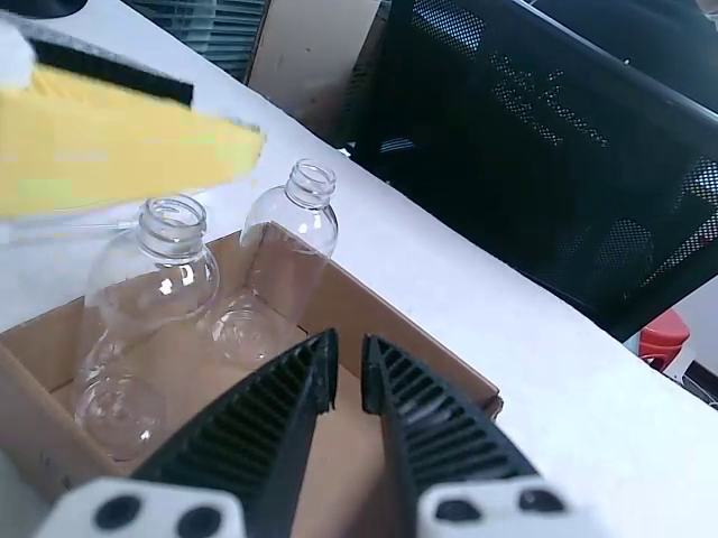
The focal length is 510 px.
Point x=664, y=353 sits 48.9 inches from the camera.
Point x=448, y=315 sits 15.2 inches from the camera.
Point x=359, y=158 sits 25.5 inches from the camera.
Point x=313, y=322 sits 11.2 inches from the camera.
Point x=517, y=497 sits 3.2 inches from the camera.
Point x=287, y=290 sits 9.1 inches from the camera.
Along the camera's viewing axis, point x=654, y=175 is 19.6 inches out.
